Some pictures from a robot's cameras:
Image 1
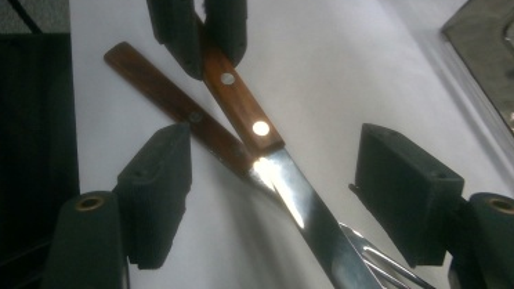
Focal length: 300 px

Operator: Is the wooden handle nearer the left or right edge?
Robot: left
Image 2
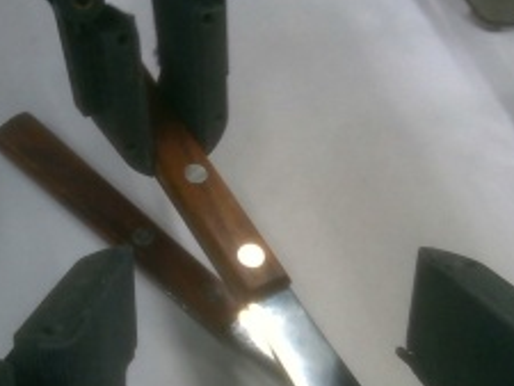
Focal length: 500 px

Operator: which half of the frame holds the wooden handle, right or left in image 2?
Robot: left
